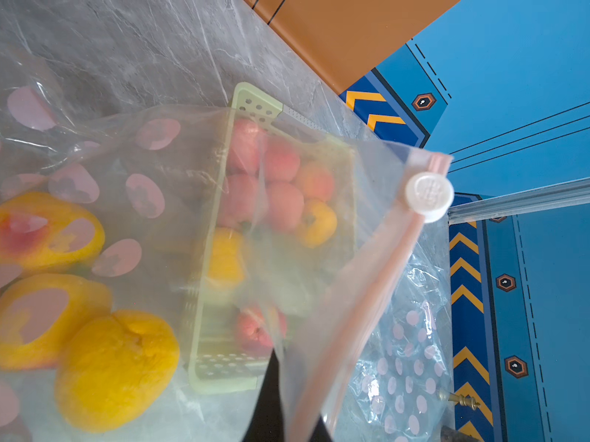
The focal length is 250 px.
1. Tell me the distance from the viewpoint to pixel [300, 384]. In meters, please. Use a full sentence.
The range from the camera to pixel [300, 384] is 0.073 meters.
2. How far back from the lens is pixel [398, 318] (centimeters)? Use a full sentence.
Pixel [398, 318] lies at roughly 53.8 centimeters from the camera.
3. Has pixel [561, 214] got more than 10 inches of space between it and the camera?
Yes.
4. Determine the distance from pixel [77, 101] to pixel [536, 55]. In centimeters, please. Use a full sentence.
Measured in 3D, the distance from pixel [77, 101] to pixel [536, 55] is 68.0 centimeters.
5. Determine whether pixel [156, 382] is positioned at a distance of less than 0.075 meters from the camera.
No.
